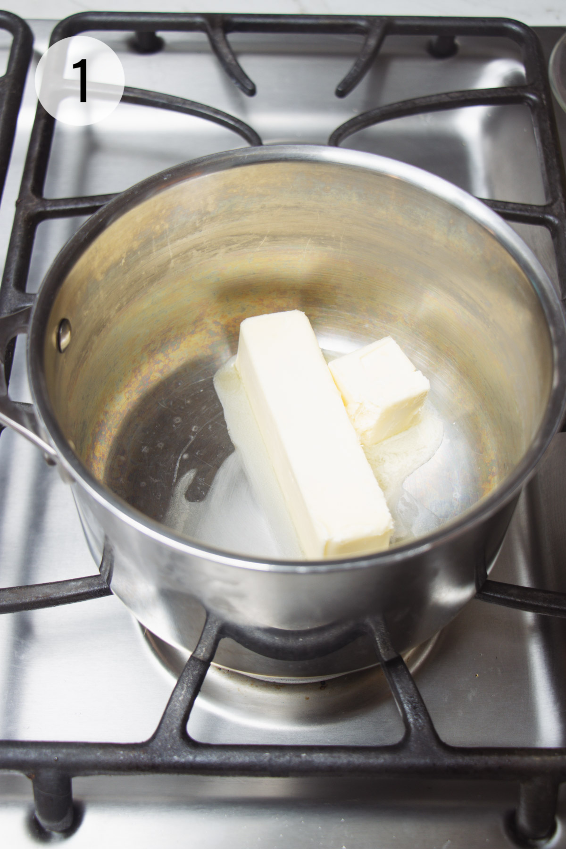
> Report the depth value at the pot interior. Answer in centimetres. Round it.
about 50 centimetres
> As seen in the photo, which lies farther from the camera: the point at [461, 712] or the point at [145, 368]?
the point at [145, 368]
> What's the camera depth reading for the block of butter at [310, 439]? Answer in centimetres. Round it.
about 44 centimetres
